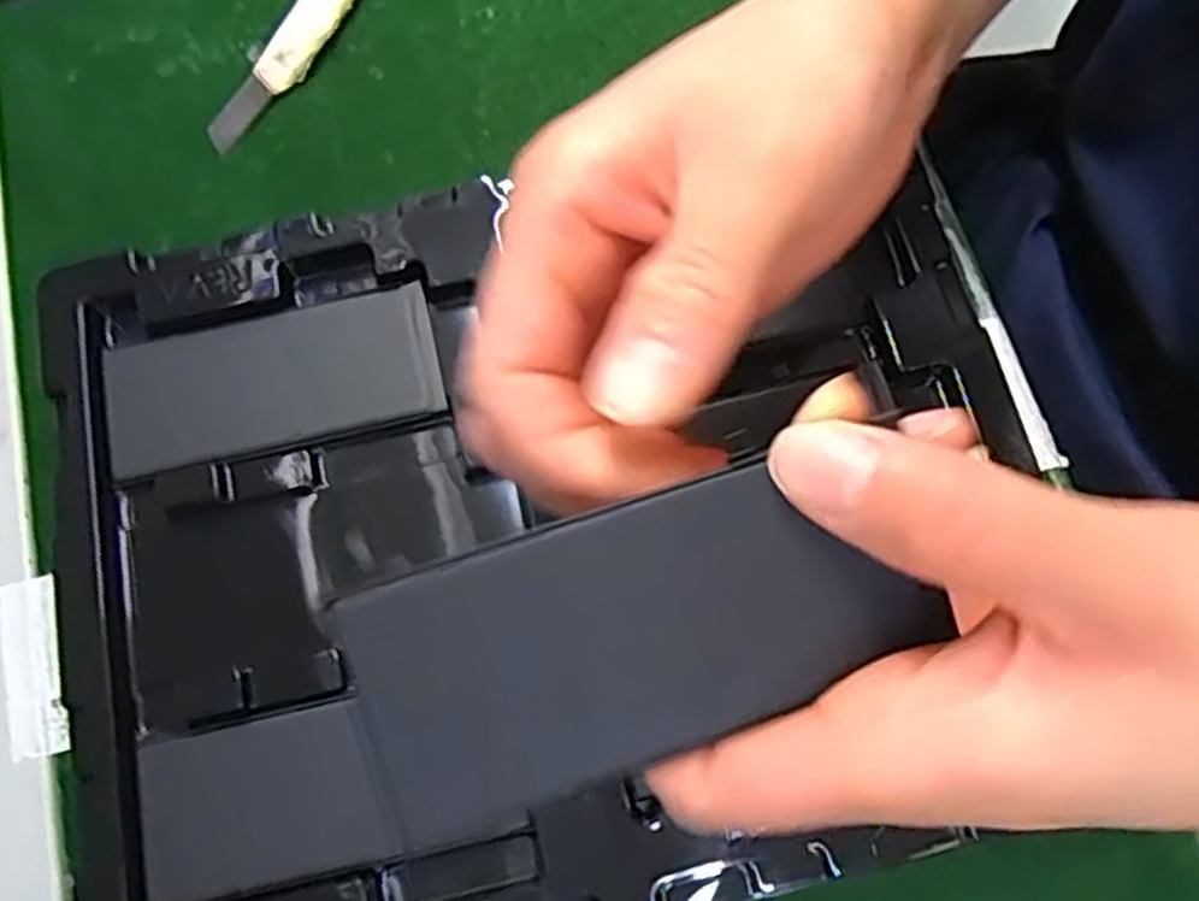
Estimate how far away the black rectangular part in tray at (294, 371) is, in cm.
27.6
